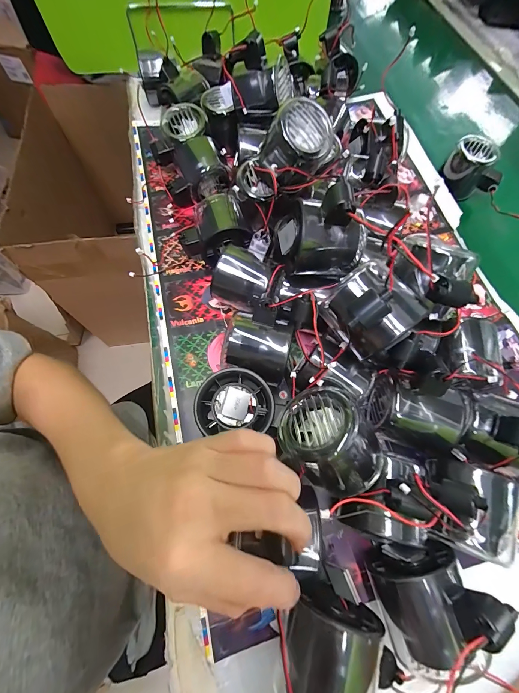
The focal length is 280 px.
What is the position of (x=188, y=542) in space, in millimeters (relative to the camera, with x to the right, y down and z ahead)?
(-30, 82, 118)

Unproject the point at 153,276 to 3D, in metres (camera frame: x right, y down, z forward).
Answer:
(-0.116, -0.076, 0.309)

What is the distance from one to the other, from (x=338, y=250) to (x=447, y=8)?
0.810m

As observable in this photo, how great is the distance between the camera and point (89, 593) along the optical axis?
232 mm

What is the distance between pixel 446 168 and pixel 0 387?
0.557 metres

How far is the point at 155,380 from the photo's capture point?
27.4 centimetres

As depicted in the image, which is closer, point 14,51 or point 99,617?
point 99,617

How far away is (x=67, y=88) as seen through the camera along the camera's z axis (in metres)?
0.846

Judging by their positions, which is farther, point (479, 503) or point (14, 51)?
point (14, 51)

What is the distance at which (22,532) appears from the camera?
0.615ft

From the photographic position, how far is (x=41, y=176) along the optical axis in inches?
48.59

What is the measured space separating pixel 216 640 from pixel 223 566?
0.132 m

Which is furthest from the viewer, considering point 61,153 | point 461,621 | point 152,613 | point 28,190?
point 28,190

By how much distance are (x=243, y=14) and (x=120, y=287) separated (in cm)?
59.3

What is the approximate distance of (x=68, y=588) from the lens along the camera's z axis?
210 millimetres

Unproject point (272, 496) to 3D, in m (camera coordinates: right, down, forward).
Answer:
(0.006, 0.068, 0.128)

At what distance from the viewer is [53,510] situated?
0.212 metres

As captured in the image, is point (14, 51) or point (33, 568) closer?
point (33, 568)

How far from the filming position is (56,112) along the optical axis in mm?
950

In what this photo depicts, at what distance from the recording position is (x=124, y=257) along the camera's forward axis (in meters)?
0.655

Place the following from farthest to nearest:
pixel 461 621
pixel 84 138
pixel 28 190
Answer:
pixel 28 190
pixel 84 138
pixel 461 621

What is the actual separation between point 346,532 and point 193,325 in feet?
0.750

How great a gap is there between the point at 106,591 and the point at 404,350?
0.330m
